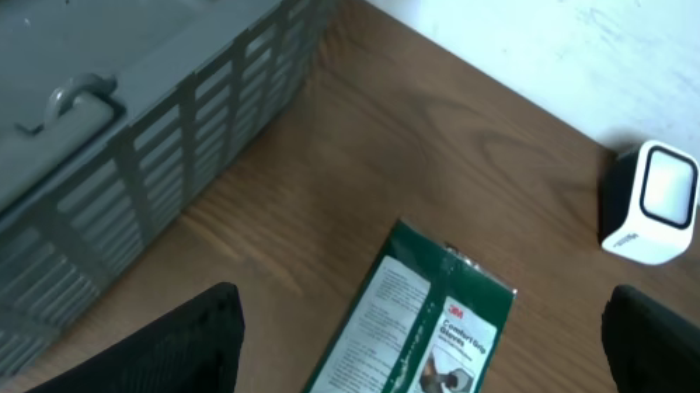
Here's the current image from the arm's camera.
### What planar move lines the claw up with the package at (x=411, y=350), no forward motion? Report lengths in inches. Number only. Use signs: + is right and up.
[-0.3, -10.2]

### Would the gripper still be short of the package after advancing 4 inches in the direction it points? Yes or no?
yes

